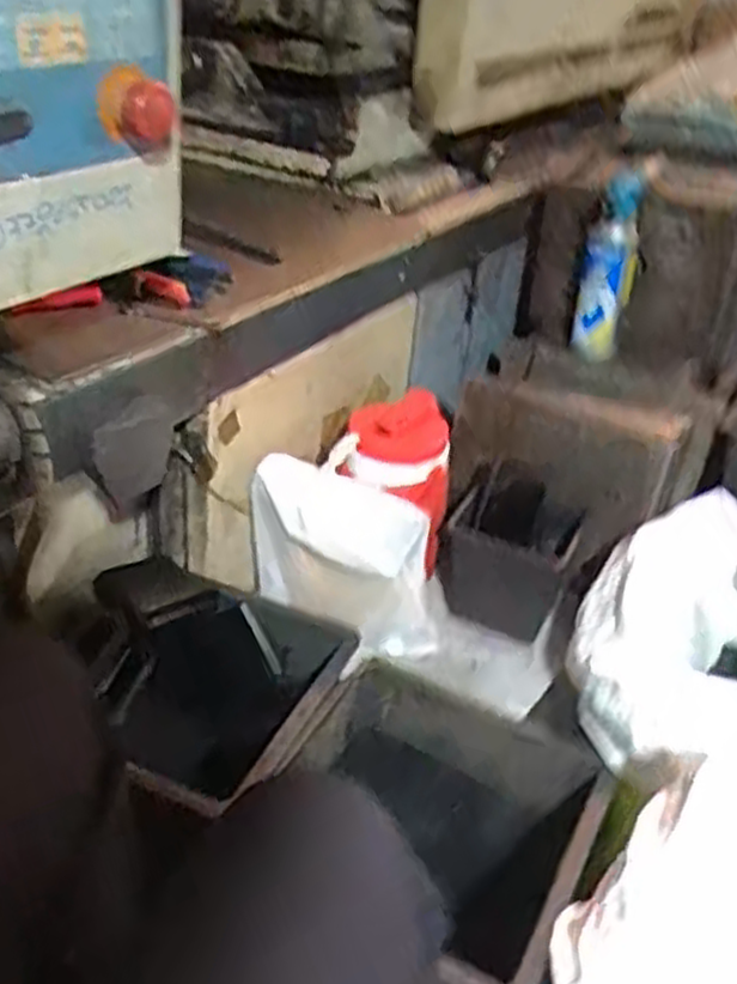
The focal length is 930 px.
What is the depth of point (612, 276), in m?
1.198
